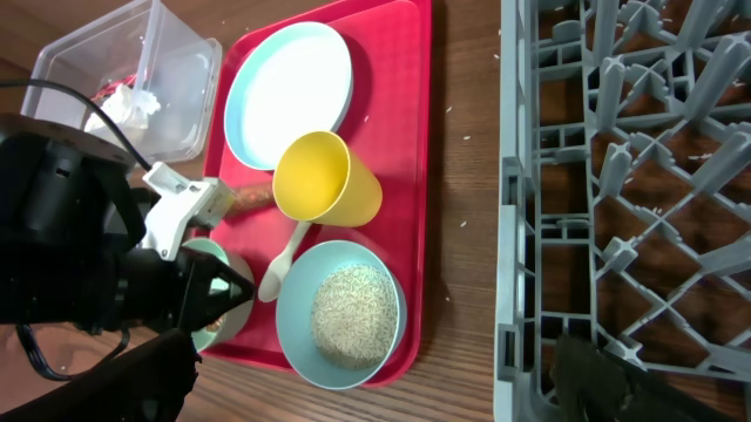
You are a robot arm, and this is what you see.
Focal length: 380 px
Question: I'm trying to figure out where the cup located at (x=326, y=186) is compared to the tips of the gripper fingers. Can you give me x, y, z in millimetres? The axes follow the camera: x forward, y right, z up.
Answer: (261, -41, 57)

